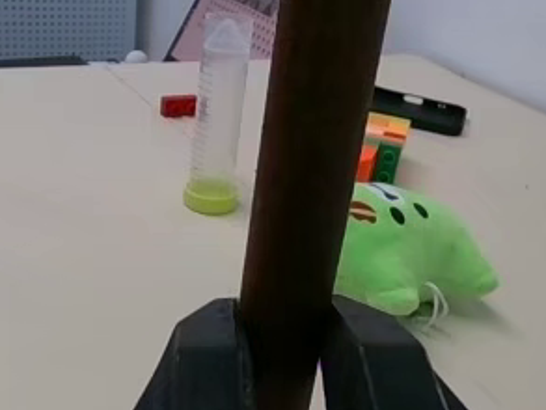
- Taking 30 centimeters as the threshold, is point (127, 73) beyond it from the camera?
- Yes.
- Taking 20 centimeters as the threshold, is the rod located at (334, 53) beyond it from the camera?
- No.
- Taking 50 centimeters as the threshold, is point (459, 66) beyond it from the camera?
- Yes.
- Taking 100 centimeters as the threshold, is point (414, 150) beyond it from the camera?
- No.
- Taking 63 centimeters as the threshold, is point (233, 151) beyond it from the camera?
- No.
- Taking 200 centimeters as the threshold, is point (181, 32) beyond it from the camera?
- No.
